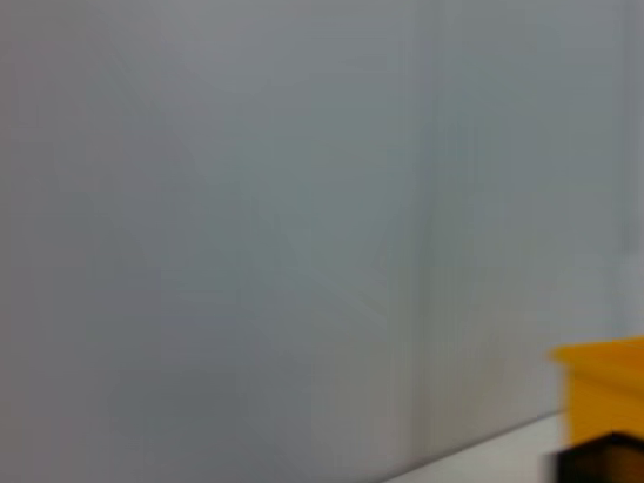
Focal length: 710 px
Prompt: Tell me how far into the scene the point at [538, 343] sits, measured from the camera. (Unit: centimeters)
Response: About 76.5 cm

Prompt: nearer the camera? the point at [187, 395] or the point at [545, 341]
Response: The point at [187, 395]

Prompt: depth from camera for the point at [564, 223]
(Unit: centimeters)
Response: About 78.5 cm

